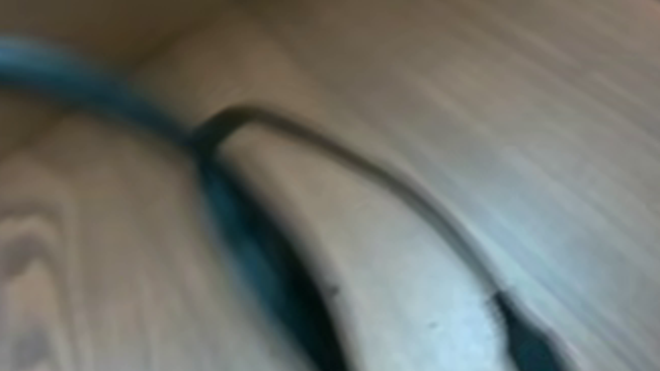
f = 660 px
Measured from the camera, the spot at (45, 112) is 821 mm away.
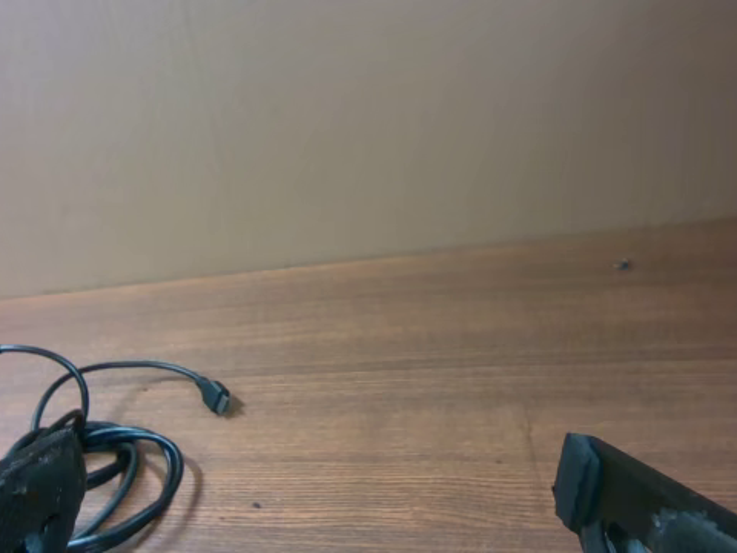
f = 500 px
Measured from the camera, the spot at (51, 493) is 79 mm away.
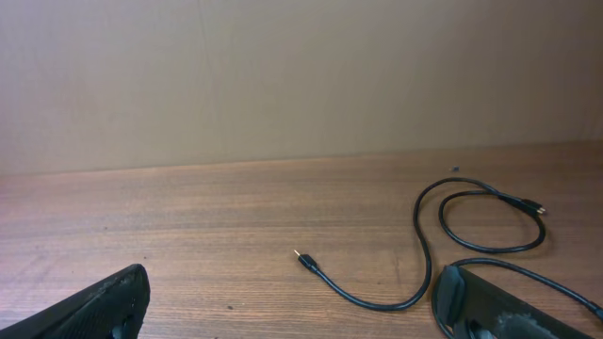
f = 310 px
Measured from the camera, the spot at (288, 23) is 531 mm away.
